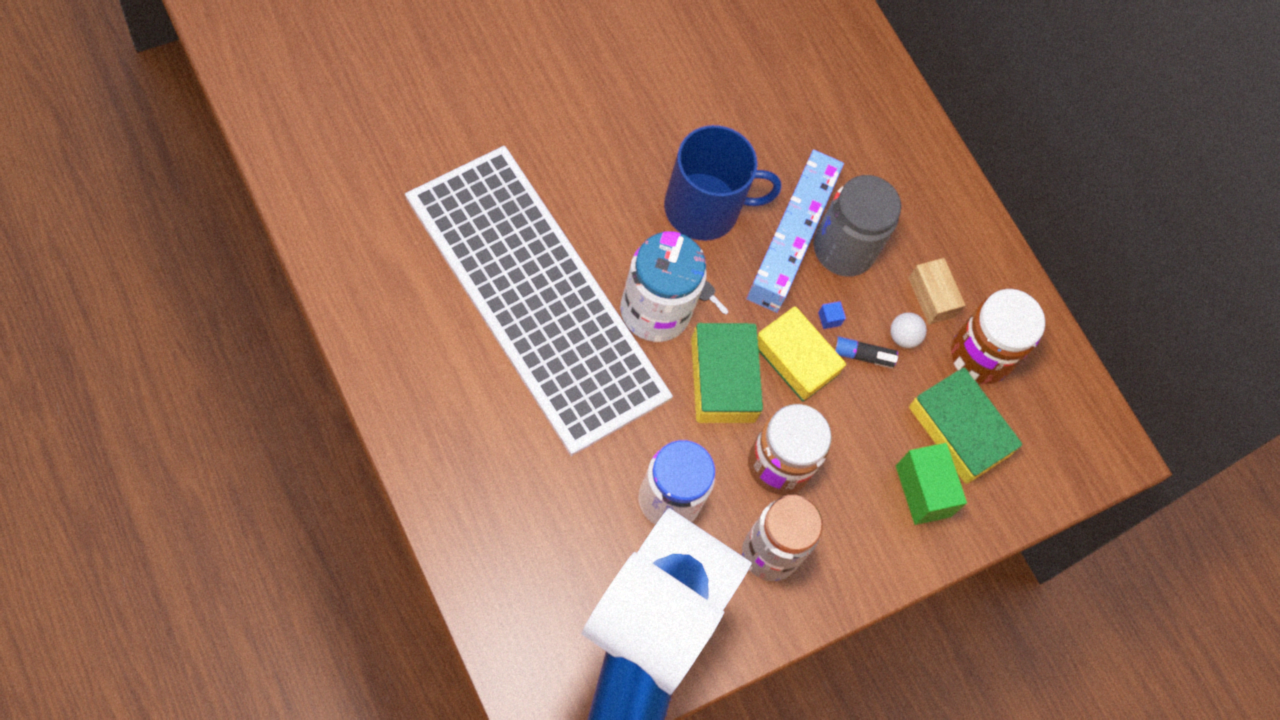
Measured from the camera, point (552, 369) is 1.61 m away.
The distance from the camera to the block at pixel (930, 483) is 1.57 m.
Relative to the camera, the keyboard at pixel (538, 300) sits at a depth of 1.64 m.
